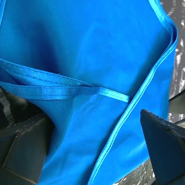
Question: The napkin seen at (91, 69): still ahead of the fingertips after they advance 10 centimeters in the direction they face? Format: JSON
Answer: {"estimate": false}

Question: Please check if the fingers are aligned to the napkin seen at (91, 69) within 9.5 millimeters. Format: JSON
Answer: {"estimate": false}

